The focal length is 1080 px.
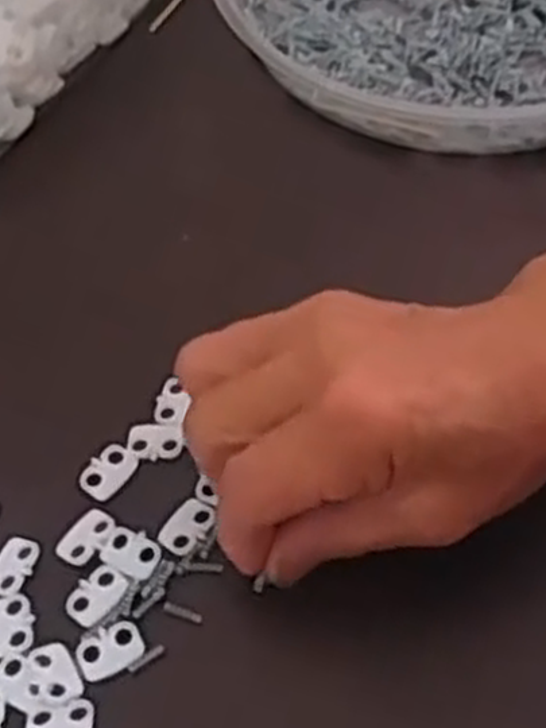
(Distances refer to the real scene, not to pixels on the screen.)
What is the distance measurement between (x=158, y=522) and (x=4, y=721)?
72 mm

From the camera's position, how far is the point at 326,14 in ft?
1.58

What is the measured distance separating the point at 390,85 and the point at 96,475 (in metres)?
0.21

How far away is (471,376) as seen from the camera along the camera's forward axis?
28.6 centimetres

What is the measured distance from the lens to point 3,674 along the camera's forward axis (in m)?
0.33

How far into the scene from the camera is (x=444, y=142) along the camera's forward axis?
0.43 m

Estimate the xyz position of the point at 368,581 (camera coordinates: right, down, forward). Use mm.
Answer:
(30, 68, 343)

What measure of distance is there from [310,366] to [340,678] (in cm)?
10.0

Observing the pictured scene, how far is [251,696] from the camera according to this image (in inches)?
12.70

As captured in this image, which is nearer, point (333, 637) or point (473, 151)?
point (333, 637)

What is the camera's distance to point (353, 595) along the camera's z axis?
342 millimetres

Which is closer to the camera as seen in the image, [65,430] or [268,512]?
[268,512]

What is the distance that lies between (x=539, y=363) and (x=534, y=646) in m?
0.10

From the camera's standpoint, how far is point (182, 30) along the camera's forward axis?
0.49m

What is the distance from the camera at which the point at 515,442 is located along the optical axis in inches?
11.26

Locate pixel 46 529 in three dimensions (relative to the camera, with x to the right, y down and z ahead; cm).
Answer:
(-7.2, 5.2, 35.5)

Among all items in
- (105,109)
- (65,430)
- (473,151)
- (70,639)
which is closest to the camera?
(70,639)

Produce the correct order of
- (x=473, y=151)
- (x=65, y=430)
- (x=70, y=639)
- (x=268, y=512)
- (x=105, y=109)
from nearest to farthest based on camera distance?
(x=268, y=512) < (x=70, y=639) < (x=65, y=430) < (x=473, y=151) < (x=105, y=109)

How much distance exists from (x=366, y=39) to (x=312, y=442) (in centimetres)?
24.8

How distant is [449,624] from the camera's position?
1.102 feet

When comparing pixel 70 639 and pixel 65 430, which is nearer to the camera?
pixel 70 639

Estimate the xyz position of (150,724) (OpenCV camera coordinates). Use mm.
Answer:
(-34, 102, 318)
